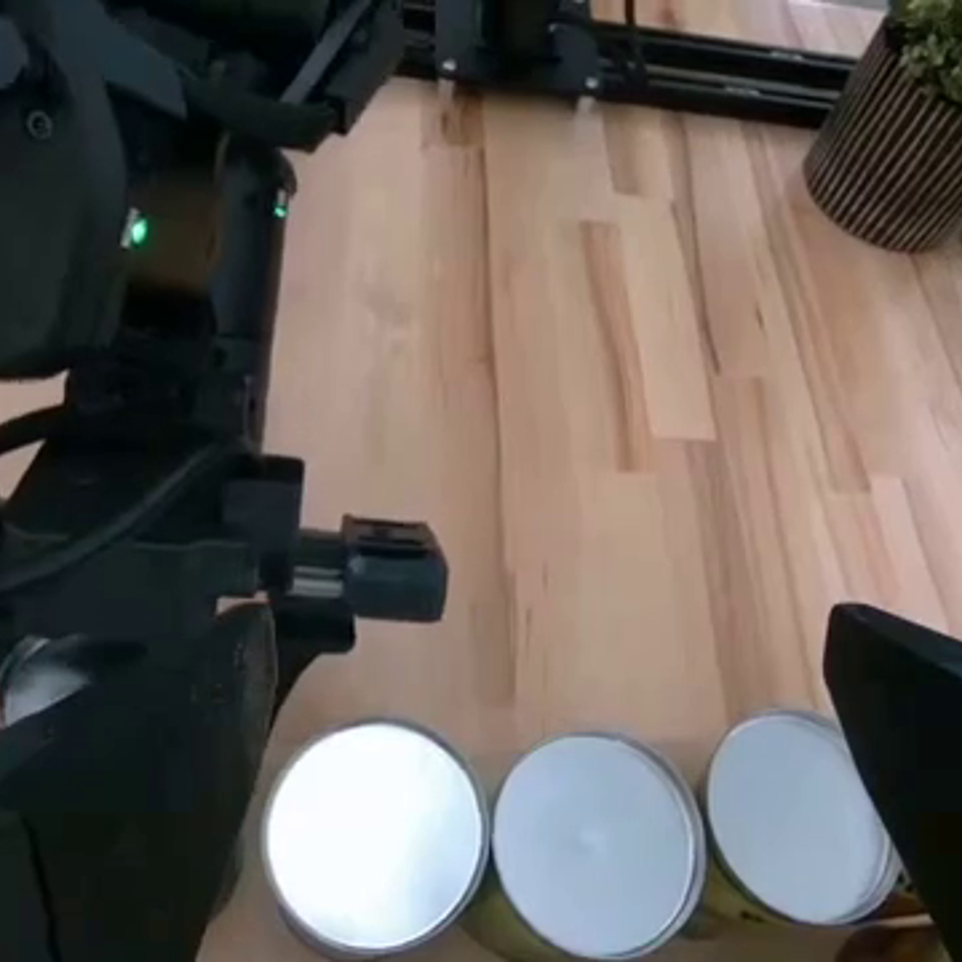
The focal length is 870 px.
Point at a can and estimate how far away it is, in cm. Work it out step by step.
Pixel: (378, 811)
Edge pixels: (269, 874), (484, 802)
Apparent size = sqrt((484 - 269)^2 + (874 - 802)^2) = 227 px
Physical size: about 6.6 cm
Distance = focal length * physical size / apparent size = 870 * 6.6 / 227 = 25.3 cm
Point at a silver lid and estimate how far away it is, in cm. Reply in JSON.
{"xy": [794, 824], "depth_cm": 28.1}
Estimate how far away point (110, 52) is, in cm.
17.7
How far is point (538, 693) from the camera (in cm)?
43.0
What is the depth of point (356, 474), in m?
0.473
